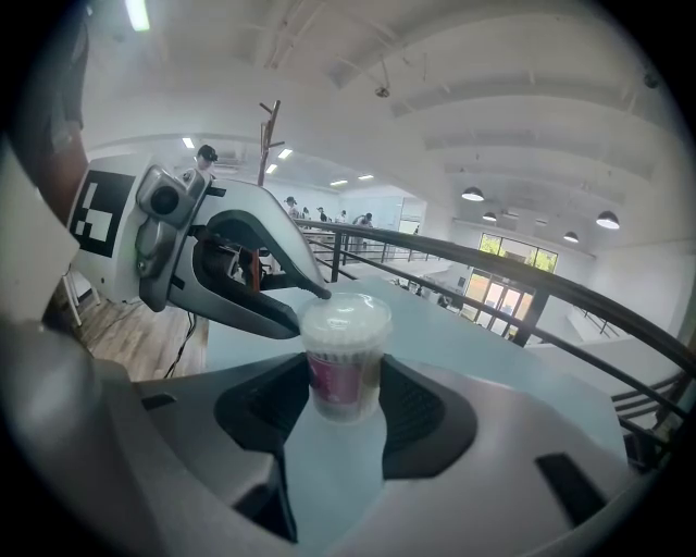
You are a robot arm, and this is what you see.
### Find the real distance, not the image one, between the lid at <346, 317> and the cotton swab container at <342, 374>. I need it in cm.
3.2 centimeters

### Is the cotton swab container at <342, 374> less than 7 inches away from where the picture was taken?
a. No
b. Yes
b

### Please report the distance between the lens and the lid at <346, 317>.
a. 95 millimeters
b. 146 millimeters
a

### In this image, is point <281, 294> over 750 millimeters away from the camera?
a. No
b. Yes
a

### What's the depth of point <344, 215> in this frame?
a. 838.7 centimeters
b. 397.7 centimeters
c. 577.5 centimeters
c

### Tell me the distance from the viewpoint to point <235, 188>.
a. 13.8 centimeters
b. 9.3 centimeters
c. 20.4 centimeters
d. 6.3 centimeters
b

